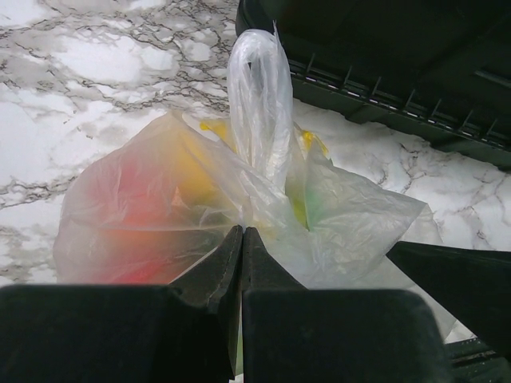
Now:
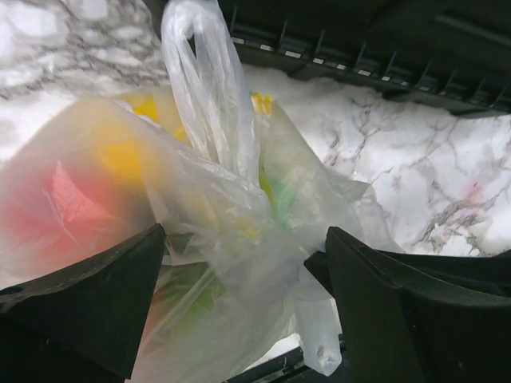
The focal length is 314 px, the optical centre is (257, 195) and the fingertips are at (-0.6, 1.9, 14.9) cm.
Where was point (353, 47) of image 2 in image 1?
[404, 92]
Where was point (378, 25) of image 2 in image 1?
[425, 76]
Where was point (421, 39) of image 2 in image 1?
[463, 90]
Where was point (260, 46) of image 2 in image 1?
[327, 86]
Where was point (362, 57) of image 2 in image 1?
[411, 101]
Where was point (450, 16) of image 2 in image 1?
[487, 72]
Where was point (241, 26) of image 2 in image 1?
[315, 69]
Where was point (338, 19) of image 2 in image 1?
[393, 69]
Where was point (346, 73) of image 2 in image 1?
[395, 115]
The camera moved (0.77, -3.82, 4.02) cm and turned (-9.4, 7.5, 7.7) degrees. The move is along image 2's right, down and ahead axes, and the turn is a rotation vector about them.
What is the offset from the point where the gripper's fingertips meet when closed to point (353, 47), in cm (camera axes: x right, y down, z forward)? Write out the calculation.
Same point in image 1: (404, 92)
Lens distortion: small
Corrected for the turn = (404, 92) rotated by (9.4, -7.5, -7.7) degrees = (347, 21)
Parallax in y = 21 - 47 = -26 px
Pixels from centre = 21 - 195 = -174 px
Depth = (focal length · move down - pixels from centre · move ahead) / parallax = (314 · (-3.82) - (-174) · 4.02) / (-26) = (-1199.48 - (-699.48)) / (-26) = -500 / (-26) = 19.2 cm
Right of the camera = (x - centre x) · depth / focal length = (353 - 257) · 19.2 / 314 = 5.9 cm
Down from the camera = (y - centre y) · depth / focal length = (47 - 195) · 19.2 / 314 = -9.0 cm
Offset = (right, down, depth) - fingertips = (5.9, -9.0, 19.2) - (-0.6, 1.9, 14.9) = (6.5, -10.9, 4.3) cm
Would closing now pinch that exact spot? no
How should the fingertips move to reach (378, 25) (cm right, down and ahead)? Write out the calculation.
Same point in image 1: (425, 76)
Lens distortion: small
Corrected for the turn = (425, 76) rotated by (9.4, -7.5, -7.7) degrees = (366, 2)
Parallax in y = 2 - 25 = -23 px
Pixels from centre = 2 - 195 = -193 px
Depth = (focal length · move down - pixels from centre · move ahead) / parallax = (314 · (-3.82) - (-193) · 4.02) / (-23) = (-1199.48 - (-775.86)) / (-23) = -423.62 / (-23) = 18.4 cm
Right of the camera ≈ 7.2 cm
Down from the camera ≈ -10.1 cm
Offset = (right, down, depth) - fingertips = (7.2, -10.1, 18.4) - (-0.6, 1.9, 14.9) = (7.8, -12.0, 3.5) cm
Would closing now pinch that exact spot? no
